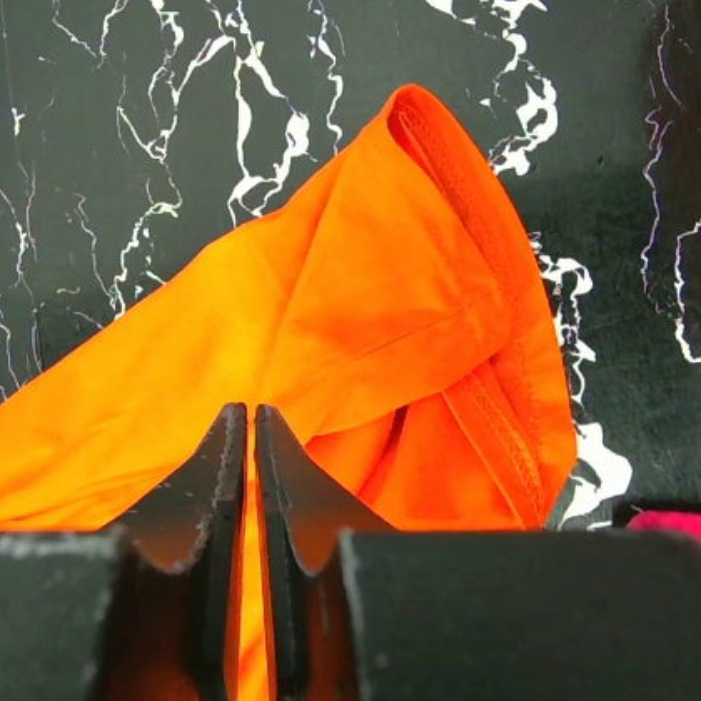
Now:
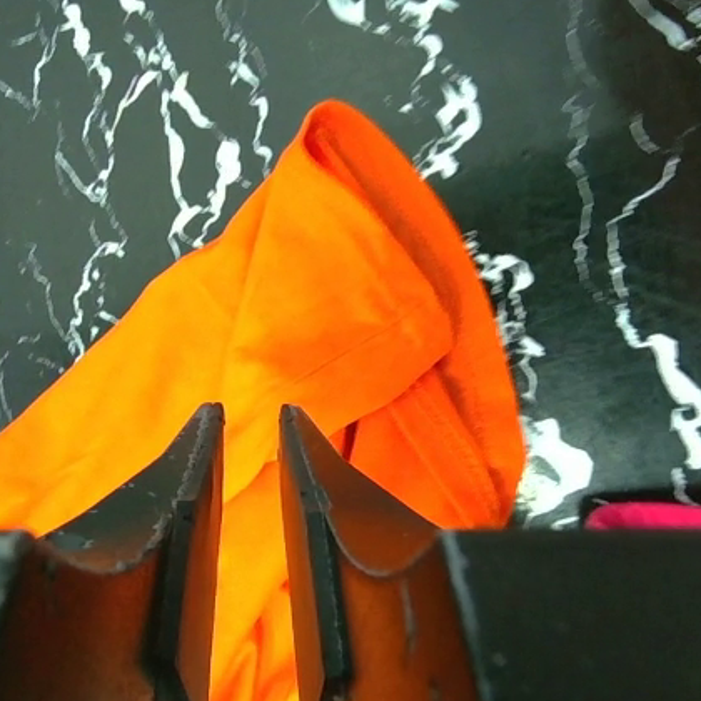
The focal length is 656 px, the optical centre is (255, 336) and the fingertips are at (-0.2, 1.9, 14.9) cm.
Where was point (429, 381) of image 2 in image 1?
[486, 373]
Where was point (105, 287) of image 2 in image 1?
[155, 247]
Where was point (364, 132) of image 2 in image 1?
[443, 121]
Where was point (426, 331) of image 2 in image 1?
[488, 323]
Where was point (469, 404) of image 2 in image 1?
[524, 400]
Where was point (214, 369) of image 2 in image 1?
[266, 339]
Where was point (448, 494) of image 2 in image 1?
[498, 485]
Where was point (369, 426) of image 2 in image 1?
[421, 411]
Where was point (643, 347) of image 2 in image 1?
[696, 363]
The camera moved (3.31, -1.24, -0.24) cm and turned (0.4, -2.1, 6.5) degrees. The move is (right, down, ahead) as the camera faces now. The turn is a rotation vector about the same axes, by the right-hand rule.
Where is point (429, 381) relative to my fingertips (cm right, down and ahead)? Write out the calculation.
In image 1: (486, 373)
Lens distortion: small
Corrected for the turn = (486, 373) rotated by (-0.4, 2.1, -6.5) degrees = (516, 350)
Disparity in x = 516 − 429 = 87 px
Pixels from centre = 516 − 255 = 261 px
Depth = (focal length × move right − pixels from centre × move ahead) ÷ disparity = (656 × 3.31 − 261 × (-0.24)) ÷ 87 = (2171.36 − (-62.64)) ÷ 87 = 2234 ÷ 87 = 25.7 cm
Right of the camera = (x − centre x) × depth ÷ focal length = (429 − 255) × 25.7 ÷ 656 = 6.8 cm
Down from the camera = (y − centre y) × depth ÷ focal length = (381 − 336) × 25.7 ÷ 656 = 1.8 cm
Offset = (right, down, depth) − fingertips = (6.8, 1.8, 25.7) − (-0.2, 1.9, 14.9) = (7.0, -0.1, 10.8) cm
If I closed now, would that point be between the fingertips? no
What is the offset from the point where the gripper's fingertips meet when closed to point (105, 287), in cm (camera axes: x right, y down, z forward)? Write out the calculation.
In image 1: (155, 247)
Lens distortion: small
Corrected for the turn = (155, 247) rotated by (-0.4, 2.1, -6.5) degrees = (170, 263)
Disparity in x = 170 − 105 = 65 px
Pixels from centre = 170 − 255 = -85 px
Depth = (focal length × move right − pixels from centre × move ahead) ÷ disparity = (656 × 3.31 − (-85) × (-0.24)) ÷ 65 = (2171.36 − 20.4) ÷ 65 = 2150.96 ÷ 65 = 33.1 cm
Right of the camera = (x − centre x) × depth ÷ focal length = (105 − 255) × 33.1 ÷ 656 = -7.6 cm
Down from the camera = (y − centre y) × depth ÷ focal length = (287 − 336) × 33.1 ÷ 656 = -2.5 cm
Offset = (right, down, depth) − fingertips = (-7.6, -2.5, 33.1) − (-0.2, 1.9, 14.9) = (-7.4, -4.4, 18.2) cm
If I closed now, would that point be between the fingertips? no
